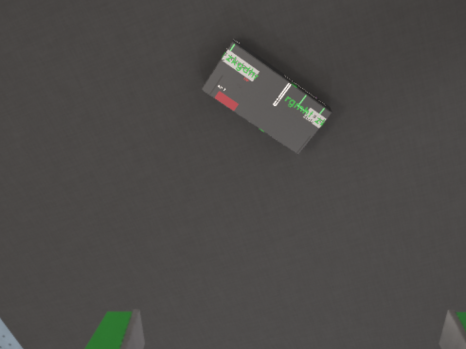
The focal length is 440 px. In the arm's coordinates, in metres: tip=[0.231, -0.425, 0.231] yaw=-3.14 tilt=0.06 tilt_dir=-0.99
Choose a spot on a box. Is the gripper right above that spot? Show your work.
Box: at (266, 97)
Where the gripper would land: (278, 89)
Offset right in the picture ≈ -0.010 m
Offset up in the picture ≈ -0.007 m
Picture right, in the arm's axes = (cos(yaw), sin(yaw)) = (cos(-3.14), sin(-3.14)) = (-1.000, -0.002)
Picture up, in the arm's axes = (-sin(yaw), cos(yaw)) = (0.002, -1.000)
Move = offset right × picture right + offset up × picture up = -0.010 × (-1.000, -0.002) + (-0.007) × (0.002, -1.000) = (0.010, 0.007) m
New position = tip + move = (0.231, -0.425) + (0.010, 0.007) = (0.241, -0.418) m
Length of the move = √(0.010² + 0.007²) = 0.012 m
Lined up (within 0.02 m)? 0.012 < 0.02, so yes
